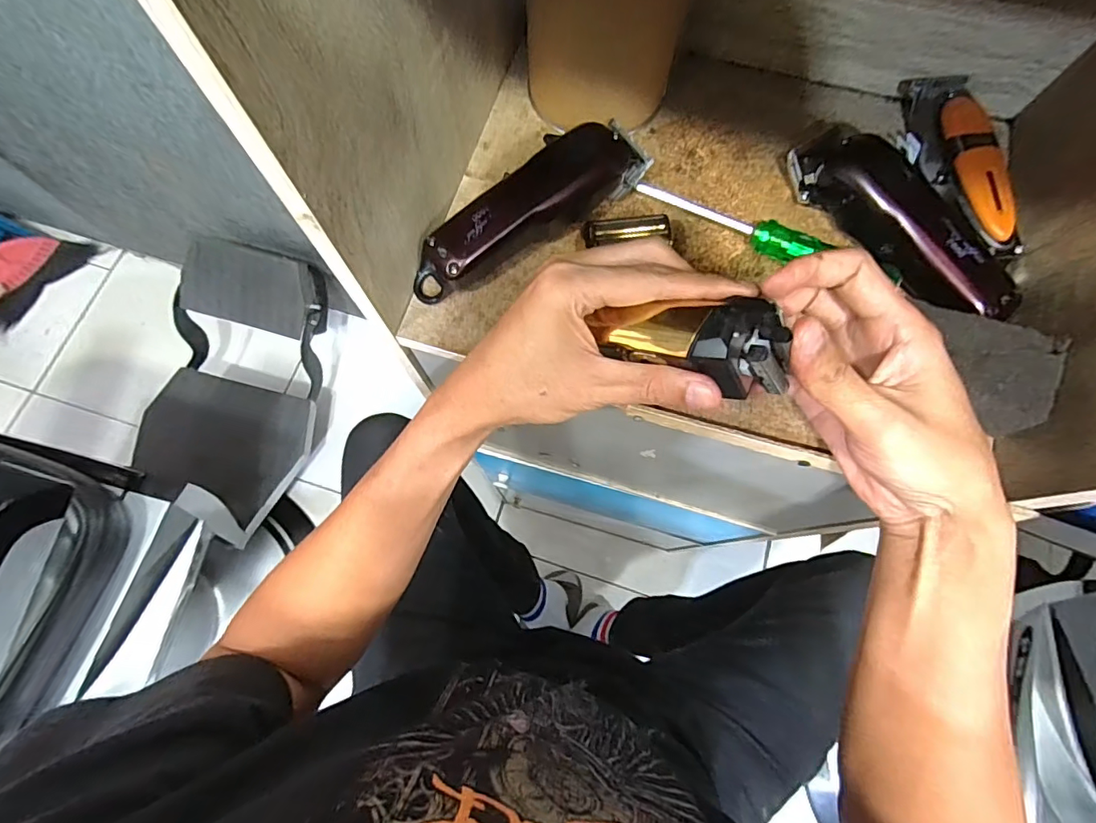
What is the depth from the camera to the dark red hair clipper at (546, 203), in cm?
33.9
